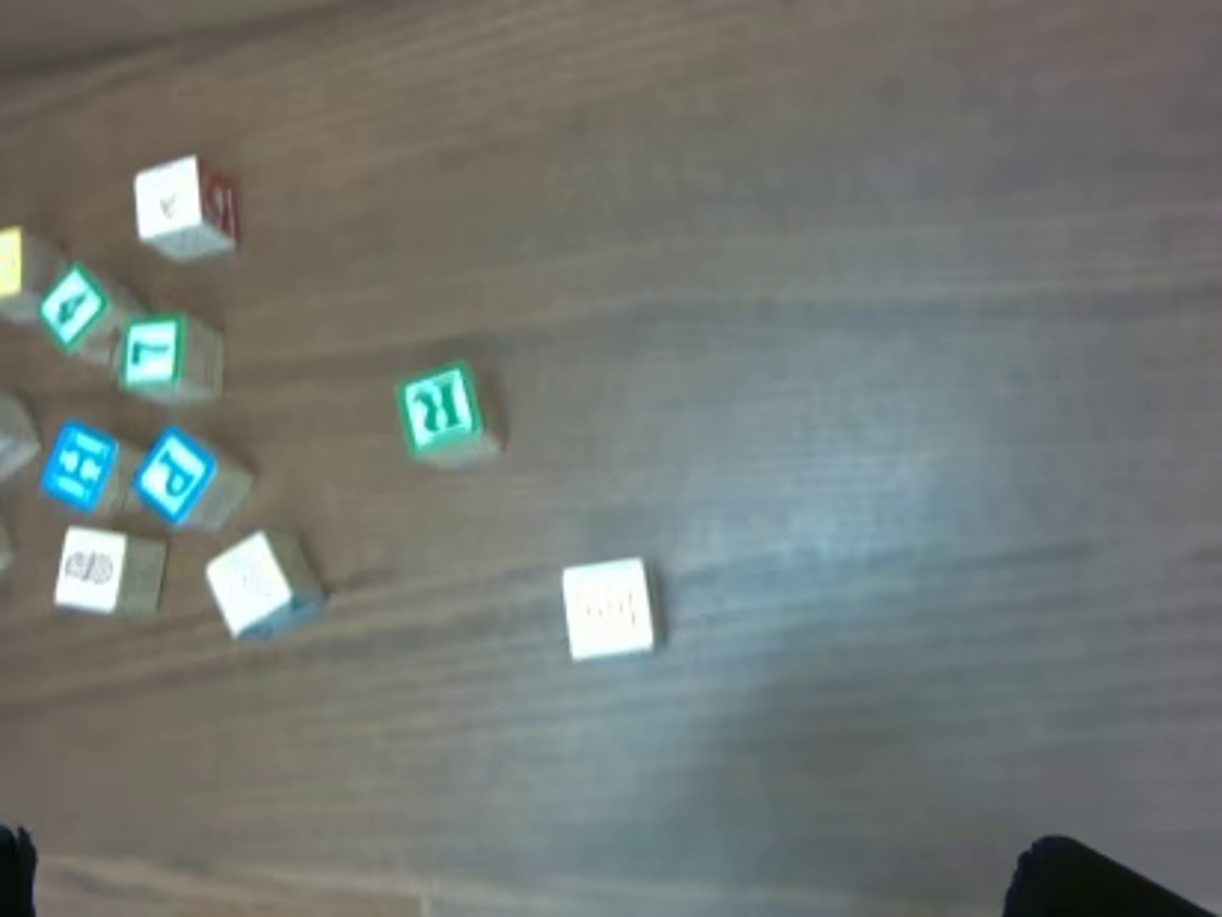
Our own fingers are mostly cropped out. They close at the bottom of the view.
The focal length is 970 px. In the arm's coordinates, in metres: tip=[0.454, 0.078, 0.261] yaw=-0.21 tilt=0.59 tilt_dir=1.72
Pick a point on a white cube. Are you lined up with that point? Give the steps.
White cube: at (606, 589)
Going straight down, the gripper lands at: (719, 707)
Offset right in the image: about -0.037 m
Offset up in the image: about 0.042 m
Image right, in the arm's axes = (cos(yaw), sin(yaw)) = (cos(-0.21), sin(-0.21)) = (0.978, -0.208)
Image up, in the arm's axes = (-sin(yaw), cos(yaw)) = (0.208, 0.978)
Move = offset right * image right + offset up * image up = -0.037 * (0.978, -0.208) + 0.042 * (0.208, 0.978) = (-0.027, 0.049) m
Goal = tip + move = (0.454, 0.078) + (-0.027, 0.049) = (0.427, 0.127) m
Length of the move = sqrt((-0.027)^2 + 0.049^2) = 0.056 m
Lined up (within 0.02 m)? 0.056 >= 0.02, so no
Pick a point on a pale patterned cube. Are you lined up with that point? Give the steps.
Pale patterned cube: at (265, 583)
Going straight down, the gripper lands at: (719, 707)
Offset right in the image: about -0.171 m
Offset up in the image: about 0.045 m
Image right, in the arm's axes = (cos(yaw), sin(yaw)) = (cos(-0.21), sin(-0.21)) = (0.978, -0.208)
Image up, in the arm's axes = (-sin(yaw), cos(yaw)) = (0.208, 0.978)
Move = offset right * image right + offset up * image up = -0.171 * (0.978, -0.208) + 0.045 * (0.208, 0.978) = (-0.158, 0.080) m
Goal = tip + move = (0.454, 0.078) + (-0.158, 0.080) = (0.296, 0.158) m
Length of the move = sqrt((-0.158)^2 + 0.080^2) = 0.177 m
Lined up (within 0.02 m)? 0.177 >= 0.02, so no
